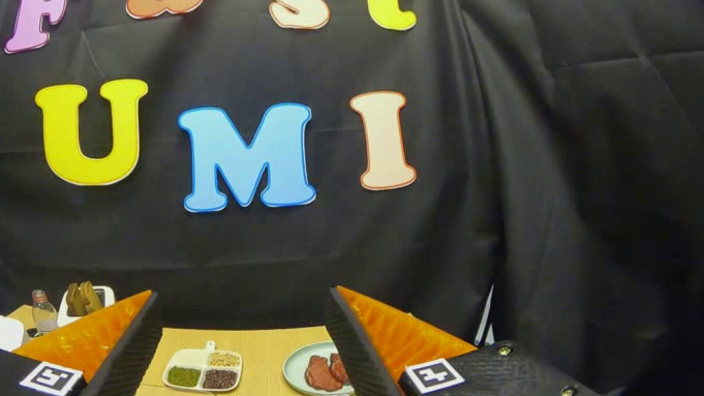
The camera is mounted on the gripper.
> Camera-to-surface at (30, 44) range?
21.0 inches
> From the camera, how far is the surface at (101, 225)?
27.3 inches
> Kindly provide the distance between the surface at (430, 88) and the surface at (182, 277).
38.4 inches
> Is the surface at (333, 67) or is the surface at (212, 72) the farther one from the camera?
The surface at (333, 67)
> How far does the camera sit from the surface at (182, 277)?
30.9 inches
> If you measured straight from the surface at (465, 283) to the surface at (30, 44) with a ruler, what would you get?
63.4 inches
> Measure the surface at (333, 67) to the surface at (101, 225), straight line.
32.6 inches
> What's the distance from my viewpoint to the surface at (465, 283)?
39.4 inches
